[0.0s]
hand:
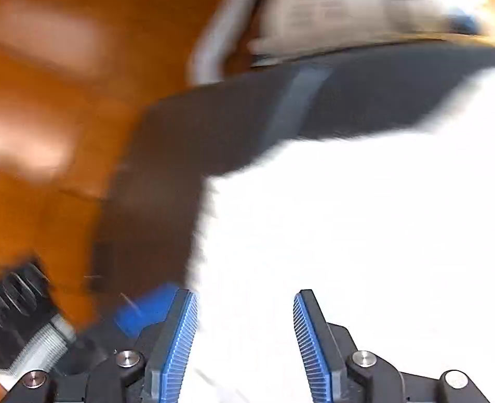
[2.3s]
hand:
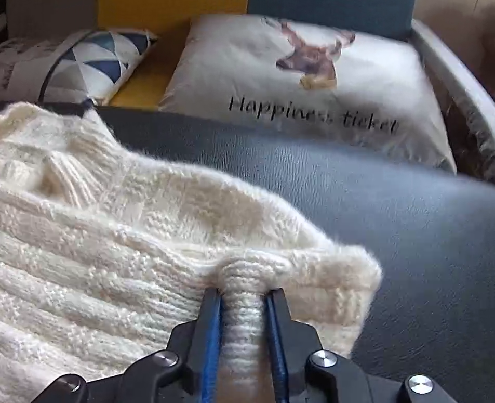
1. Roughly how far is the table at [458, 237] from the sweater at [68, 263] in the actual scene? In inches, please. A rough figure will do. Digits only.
10
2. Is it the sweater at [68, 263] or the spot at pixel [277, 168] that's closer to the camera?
sweater at [68, 263]
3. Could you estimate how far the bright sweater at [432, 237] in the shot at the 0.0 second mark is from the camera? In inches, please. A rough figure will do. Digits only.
5
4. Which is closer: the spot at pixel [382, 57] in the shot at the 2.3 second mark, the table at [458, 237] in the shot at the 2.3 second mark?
table at [458, 237] in the shot at the 2.3 second mark
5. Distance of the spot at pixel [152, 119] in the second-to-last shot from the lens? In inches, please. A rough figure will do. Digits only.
27
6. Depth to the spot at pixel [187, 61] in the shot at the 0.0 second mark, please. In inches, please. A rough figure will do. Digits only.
48
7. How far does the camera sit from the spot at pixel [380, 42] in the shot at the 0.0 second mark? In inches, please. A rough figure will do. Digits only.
16
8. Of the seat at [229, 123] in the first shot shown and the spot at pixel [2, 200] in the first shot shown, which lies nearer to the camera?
seat at [229, 123] in the first shot shown
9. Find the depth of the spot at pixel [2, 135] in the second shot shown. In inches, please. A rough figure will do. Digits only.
8
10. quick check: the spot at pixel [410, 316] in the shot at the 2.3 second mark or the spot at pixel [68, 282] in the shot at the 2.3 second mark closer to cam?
spot at pixel [68, 282] in the shot at the 2.3 second mark
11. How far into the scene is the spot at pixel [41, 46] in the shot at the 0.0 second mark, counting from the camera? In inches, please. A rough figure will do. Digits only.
35
